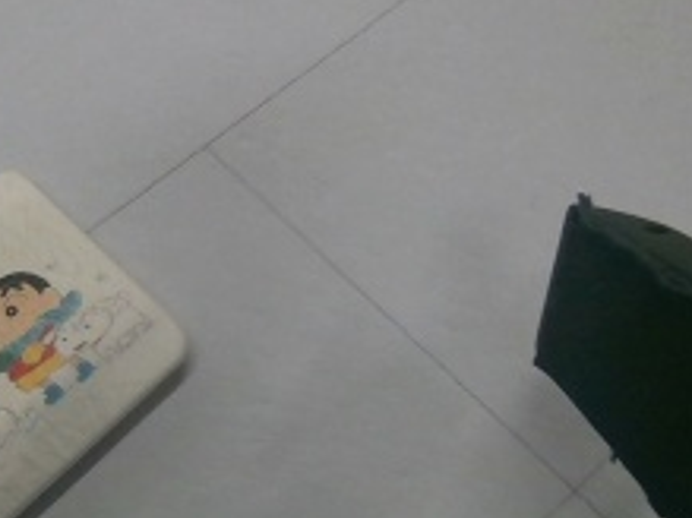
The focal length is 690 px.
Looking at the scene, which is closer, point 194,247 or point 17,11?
point 194,247

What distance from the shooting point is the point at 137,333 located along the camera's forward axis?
0.380 ft

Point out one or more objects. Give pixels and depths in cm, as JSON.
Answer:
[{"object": "white eraser", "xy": [52, 371], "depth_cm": 11.1}]

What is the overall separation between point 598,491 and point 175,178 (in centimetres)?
9.4

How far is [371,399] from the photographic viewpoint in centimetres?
11.9

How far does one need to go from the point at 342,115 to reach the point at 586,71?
5.0cm

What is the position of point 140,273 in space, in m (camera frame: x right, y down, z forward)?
(-0.039, 0.003, 0.128)

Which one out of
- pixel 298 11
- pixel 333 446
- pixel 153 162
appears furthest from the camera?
pixel 298 11

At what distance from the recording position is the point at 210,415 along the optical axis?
115 millimetres

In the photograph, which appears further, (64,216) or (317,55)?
(317,55)

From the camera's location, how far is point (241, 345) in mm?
122

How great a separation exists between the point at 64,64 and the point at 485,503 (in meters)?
0.127

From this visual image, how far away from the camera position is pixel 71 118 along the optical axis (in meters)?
0.145

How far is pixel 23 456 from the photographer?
0.343ft

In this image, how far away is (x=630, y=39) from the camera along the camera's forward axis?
0.518 ft

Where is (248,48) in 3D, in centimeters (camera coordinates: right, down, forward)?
(-2.2, -4.7, 15.5)

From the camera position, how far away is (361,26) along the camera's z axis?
6.24 inches
